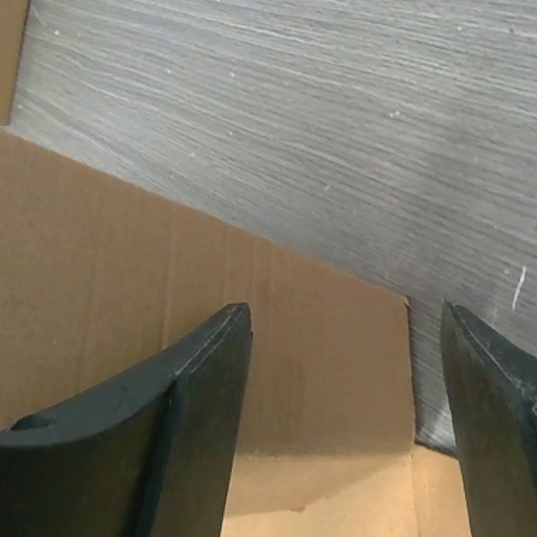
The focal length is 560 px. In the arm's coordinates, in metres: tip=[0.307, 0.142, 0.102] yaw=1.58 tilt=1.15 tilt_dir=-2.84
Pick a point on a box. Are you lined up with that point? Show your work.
Box: at (52, 273)
Where the gripper would land if lowered straight down: (463, 325)
Offset right in the image ≈ -0.034 m
Offset up in the image ≈ 0.005 m
Image right, in the arm's axes = (cos(yaw), sin(yaw)) = (cos(1.58), sin(1.58)) = (-0.009, 1.000)
Image up, in the arm's axes = (-sin(yaw), cos(yaw)) = (-1.000, -0.009)
Move = offset right × image right + offset up × image up = -0.034 × (-0.009, 1.000) + 0.005 × (-1.000, -0.009) = (-0.005, -0.034) m
Target = tip + move = (0.307, 0.142) + (-0.005, -0.034) = (0.302, 0.108) m
Distance to move = √((-0.005)² + (-0.034)²) = 0.034 m
Lined up (within 0.02 m)? 0.034 ≥ 0.02, so no
